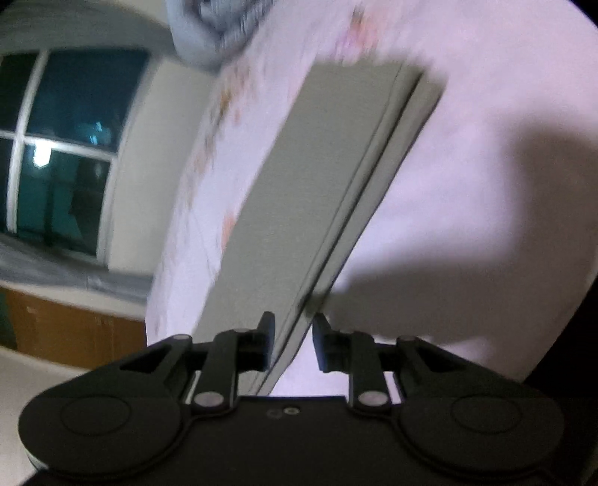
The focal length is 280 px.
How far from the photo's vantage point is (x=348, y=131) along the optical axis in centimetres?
19.3

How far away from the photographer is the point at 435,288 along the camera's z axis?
0.399 feet

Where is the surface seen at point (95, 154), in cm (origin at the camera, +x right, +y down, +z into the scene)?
(-137.3, -70.4, 146.3)

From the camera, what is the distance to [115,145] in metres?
1.496

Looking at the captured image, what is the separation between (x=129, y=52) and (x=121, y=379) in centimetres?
208.5

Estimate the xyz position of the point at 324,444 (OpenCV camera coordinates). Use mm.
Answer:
(6, 36, 44)

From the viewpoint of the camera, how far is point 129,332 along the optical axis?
6.725ft

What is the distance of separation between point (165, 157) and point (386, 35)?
177.8cm

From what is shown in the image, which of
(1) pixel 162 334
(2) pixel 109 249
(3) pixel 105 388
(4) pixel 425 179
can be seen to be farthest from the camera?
(2) pixel 109 249

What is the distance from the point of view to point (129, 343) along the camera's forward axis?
2.096 metres

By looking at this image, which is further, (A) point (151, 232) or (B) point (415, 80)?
(A) point (151, 232)

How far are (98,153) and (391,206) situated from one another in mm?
2038

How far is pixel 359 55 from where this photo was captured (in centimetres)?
20.2

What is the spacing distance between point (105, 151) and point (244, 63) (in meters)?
1.445

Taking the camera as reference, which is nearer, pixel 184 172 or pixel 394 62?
pixel 394 62

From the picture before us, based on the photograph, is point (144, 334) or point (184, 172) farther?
point (144, 334)

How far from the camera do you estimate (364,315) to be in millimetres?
157

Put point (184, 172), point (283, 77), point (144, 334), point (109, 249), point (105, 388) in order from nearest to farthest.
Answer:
point (105, 388), point (283, 77), point (184, 172), point (109, 249), point (144, 334)

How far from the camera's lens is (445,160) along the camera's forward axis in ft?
0.411

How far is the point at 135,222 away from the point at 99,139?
2.201ft

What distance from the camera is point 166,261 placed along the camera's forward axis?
1.088m

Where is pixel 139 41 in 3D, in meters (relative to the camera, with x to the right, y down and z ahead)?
(-0.941, -1.309, 1.105)

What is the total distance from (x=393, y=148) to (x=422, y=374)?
0.453 feet
